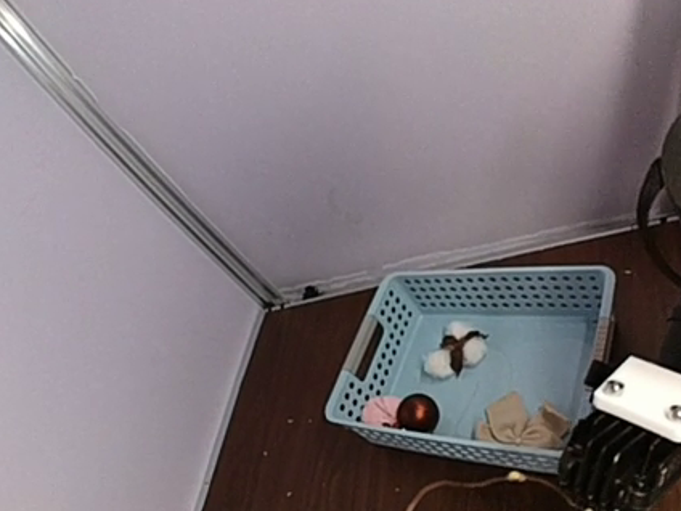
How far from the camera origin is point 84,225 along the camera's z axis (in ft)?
2.372

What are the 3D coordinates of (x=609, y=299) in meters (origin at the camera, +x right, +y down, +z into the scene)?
(0.261, 0.040, 0.480)

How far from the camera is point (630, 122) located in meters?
0.581

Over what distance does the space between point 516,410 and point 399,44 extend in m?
0.431

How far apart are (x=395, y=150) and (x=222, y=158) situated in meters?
0.260

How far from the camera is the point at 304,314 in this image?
880mm

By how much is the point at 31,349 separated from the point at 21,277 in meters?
0.094

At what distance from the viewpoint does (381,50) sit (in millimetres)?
604

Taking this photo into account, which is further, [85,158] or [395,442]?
[85,158]

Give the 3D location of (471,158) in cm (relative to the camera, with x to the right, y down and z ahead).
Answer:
(16.9, -12.8, 68.5)

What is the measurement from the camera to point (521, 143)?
64.8 cm

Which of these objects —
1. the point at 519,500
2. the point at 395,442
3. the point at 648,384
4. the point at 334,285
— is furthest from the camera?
the point at 334,285

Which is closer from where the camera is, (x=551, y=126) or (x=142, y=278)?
(x=551, y=126)

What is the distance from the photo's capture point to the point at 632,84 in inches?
21.47

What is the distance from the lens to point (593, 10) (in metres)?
0.499

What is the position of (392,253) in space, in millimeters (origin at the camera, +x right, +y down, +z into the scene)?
(82, -4, 850)

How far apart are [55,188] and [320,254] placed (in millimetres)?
431

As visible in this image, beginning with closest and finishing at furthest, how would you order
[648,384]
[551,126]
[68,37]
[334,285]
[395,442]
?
[648,384]
[395,442]
[551,126]
[68,37]
[334,285]

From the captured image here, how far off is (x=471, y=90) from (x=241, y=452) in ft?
1.914

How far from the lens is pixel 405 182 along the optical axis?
29.14 inches

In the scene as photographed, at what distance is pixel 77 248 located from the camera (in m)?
0.707

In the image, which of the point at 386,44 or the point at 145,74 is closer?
the point at 386,44

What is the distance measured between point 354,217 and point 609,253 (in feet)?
1.223
